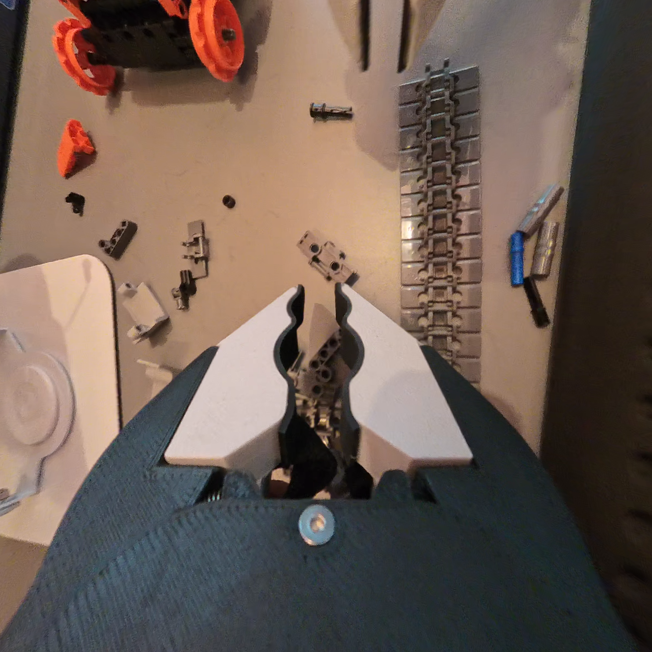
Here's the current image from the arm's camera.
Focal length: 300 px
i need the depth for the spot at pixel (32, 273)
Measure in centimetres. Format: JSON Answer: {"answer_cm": 24.3}
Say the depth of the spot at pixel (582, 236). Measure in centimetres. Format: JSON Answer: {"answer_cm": 12.7}
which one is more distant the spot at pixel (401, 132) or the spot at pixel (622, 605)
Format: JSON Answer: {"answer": "spot at pixel (401, 132)"}
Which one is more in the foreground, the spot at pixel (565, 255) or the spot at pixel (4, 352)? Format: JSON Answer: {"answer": "spot at pixel (565, 255)"}
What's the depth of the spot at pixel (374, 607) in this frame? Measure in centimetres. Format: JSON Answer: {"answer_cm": 4.2}
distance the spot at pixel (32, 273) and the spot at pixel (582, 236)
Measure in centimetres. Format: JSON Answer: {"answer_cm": 37.5}
